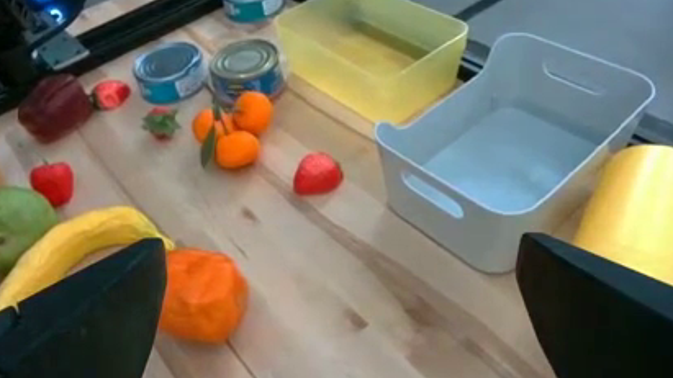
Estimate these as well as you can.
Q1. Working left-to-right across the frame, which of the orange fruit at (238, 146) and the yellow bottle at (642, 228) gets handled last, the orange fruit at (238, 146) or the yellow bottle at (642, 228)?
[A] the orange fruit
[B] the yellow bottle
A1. [B]

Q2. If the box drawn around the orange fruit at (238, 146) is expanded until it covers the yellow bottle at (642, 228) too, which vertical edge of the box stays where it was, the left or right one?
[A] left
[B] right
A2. [A]

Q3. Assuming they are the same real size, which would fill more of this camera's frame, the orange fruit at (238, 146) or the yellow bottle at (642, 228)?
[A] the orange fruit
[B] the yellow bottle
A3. [B]

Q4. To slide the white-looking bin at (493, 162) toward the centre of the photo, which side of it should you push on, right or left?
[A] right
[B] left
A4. [A]

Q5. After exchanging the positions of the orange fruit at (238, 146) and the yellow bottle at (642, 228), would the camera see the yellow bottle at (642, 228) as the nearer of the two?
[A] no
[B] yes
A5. [A]

